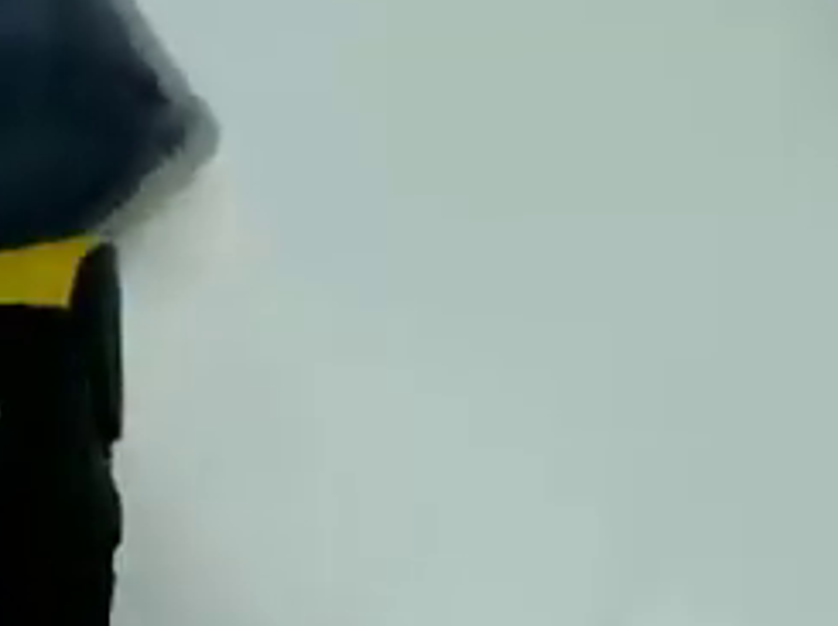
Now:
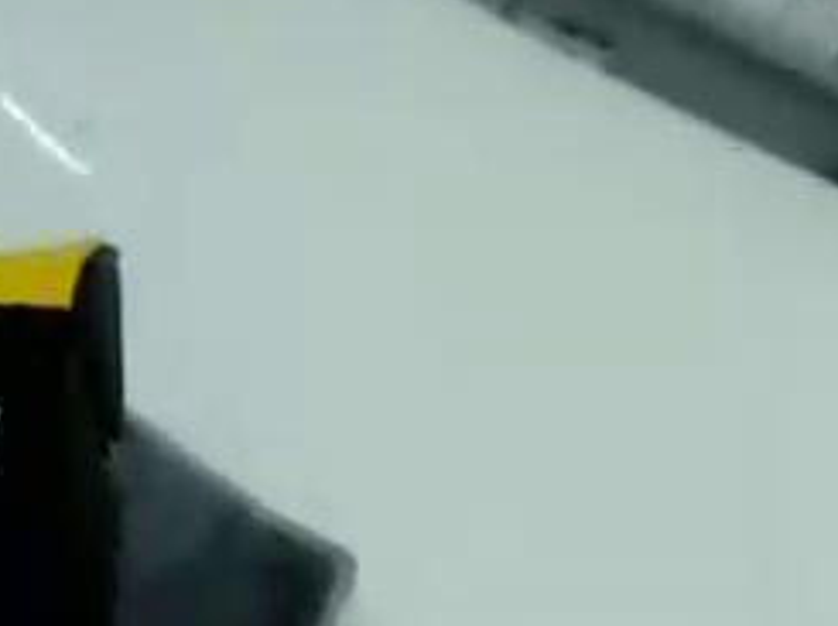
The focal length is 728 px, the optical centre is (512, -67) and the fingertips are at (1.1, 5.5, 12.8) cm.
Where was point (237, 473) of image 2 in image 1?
out of view
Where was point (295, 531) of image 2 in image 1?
[167, 74]
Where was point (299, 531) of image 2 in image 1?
[171, 75]
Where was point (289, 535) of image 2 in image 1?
[155, 77]
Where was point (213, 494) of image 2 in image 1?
out of view
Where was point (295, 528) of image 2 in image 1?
[169, 70]
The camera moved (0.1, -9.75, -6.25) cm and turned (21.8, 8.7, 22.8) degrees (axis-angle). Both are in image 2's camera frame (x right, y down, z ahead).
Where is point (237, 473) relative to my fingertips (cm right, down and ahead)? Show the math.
In image 1: out of view, so can't triangulate
Depth by eye ~ 23.2 cm
Right of the camera ~ -11.8 cm
Down from the camera ~ 23.3 cm
From the fingertips = (right, down, depth) - fingertips = (-11.8, 23.3, 23.2) - (1.1, 5.5, 12.8) = (-12.9, 17.8, 10.4) cm
Would the fingertips close on that exact spot? no
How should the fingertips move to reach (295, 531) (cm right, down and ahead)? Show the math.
In image 1: (167, 74)
Lens distortion: too large to triangulate
Depth by eye ~ 21.5 cm
Right of the camera ~ -9.0 cm
Down from the camera ~ 24.8 cm
From the fingertips = (right, down, depth) - fingertips = (-9.0, 24.8, 21.5) - (1.1, 5.5, 12.8) = (-10.1, 19.3, 8.7) cm
Would the fingertips close on that exact spot? no
